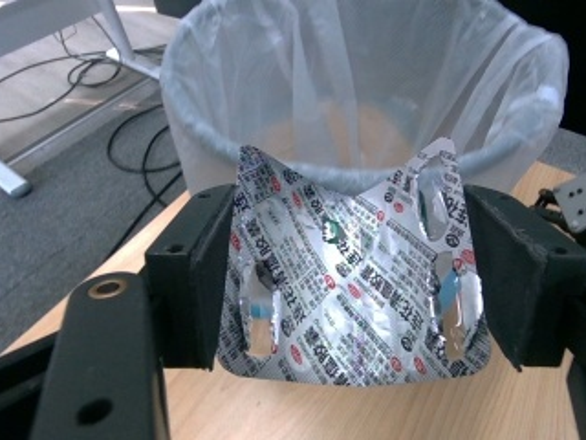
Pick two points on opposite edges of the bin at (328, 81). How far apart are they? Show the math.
Physical span ≈ 21.2 cm
Opposite edges: (163, 97), (563, 97)
Span in pixels = 563 - 163 = 400 px
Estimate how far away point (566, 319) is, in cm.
7.7
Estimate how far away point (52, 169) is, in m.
1.448
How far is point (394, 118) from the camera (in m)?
0.382
